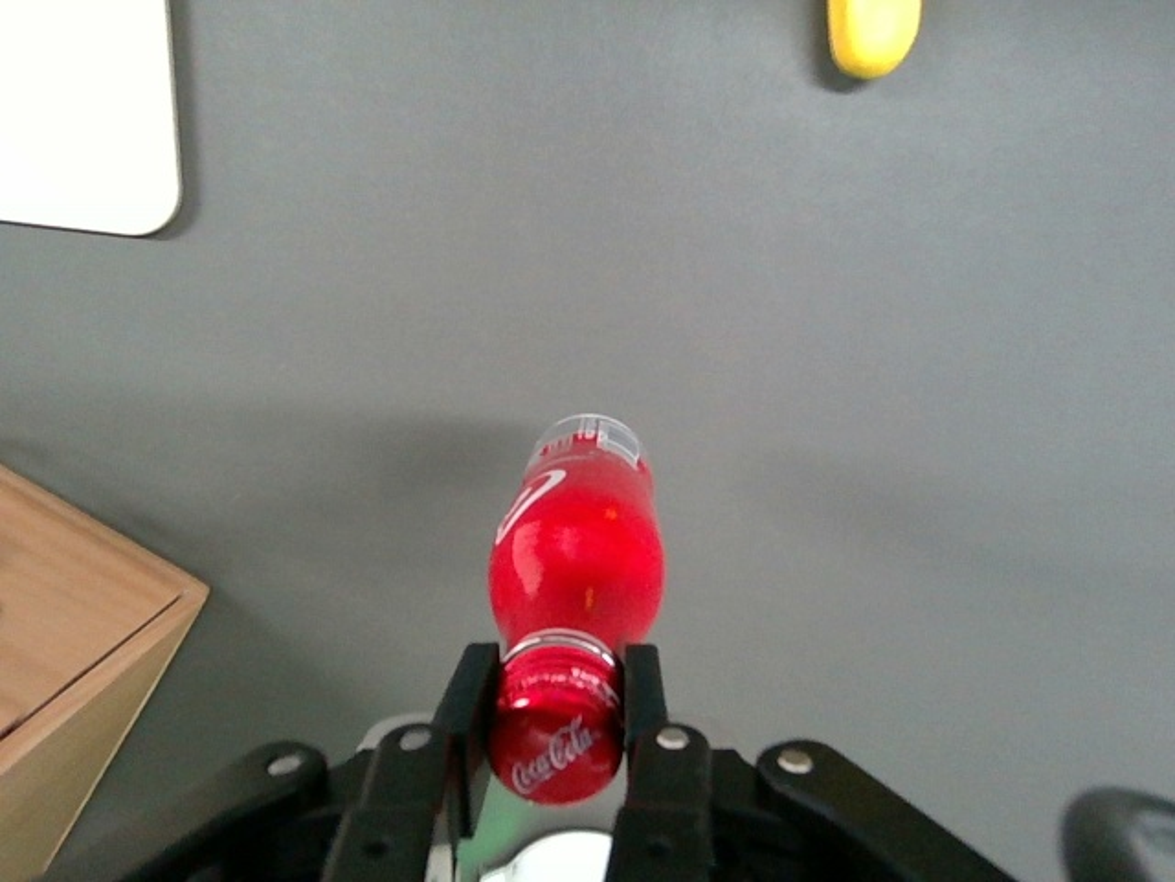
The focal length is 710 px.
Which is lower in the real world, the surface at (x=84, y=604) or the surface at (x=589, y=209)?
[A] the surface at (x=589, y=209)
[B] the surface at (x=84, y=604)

A

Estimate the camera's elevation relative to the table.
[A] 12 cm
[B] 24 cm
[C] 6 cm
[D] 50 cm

D

